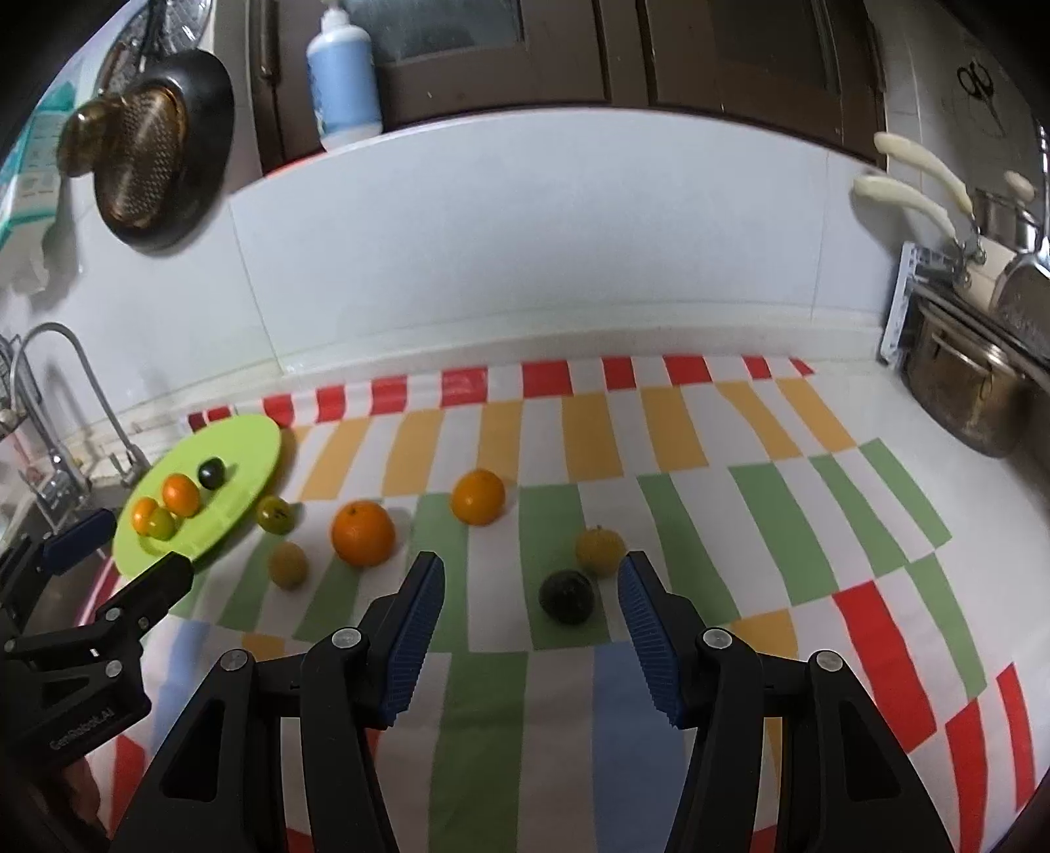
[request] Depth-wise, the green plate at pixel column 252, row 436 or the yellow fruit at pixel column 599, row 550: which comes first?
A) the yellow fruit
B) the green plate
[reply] A) the yellow fruit
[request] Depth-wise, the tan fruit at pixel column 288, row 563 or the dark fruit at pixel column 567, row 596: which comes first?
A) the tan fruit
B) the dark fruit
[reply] B) the dark fruit
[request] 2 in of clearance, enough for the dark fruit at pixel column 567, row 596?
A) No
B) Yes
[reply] B) Yes
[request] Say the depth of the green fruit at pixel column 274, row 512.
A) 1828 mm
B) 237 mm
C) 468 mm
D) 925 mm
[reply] B) 237 mm
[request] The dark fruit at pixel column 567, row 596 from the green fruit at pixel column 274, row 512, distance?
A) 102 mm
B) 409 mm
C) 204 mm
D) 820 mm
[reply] C) 204 mm
